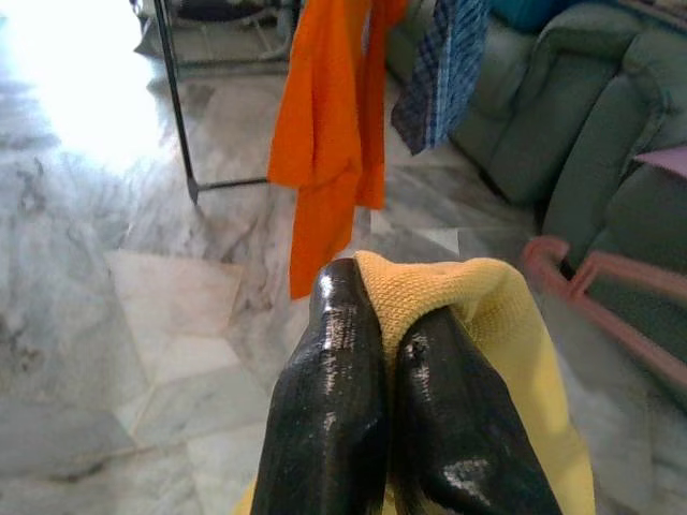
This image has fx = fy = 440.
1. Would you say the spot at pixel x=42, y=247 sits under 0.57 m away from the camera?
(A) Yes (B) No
(B) No
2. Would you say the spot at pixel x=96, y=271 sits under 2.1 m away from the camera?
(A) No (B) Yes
(B) Yes
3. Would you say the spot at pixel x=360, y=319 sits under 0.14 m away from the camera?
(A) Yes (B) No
(A) Yes
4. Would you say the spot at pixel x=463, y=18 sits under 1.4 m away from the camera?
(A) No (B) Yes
(B) Yes
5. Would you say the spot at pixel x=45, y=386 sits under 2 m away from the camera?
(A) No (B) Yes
(B) Yes
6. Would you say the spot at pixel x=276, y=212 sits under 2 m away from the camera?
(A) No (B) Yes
(B) Yes
